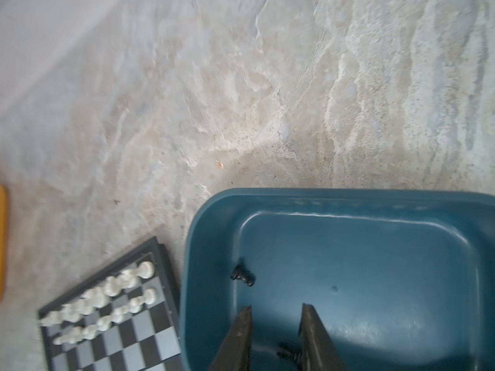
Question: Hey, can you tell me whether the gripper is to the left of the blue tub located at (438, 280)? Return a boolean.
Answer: True

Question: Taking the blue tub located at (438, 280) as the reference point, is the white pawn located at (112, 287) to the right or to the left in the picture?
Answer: Left.

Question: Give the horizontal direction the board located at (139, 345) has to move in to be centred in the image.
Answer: Right.

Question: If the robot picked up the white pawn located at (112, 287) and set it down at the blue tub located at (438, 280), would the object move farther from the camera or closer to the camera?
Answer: Closer.

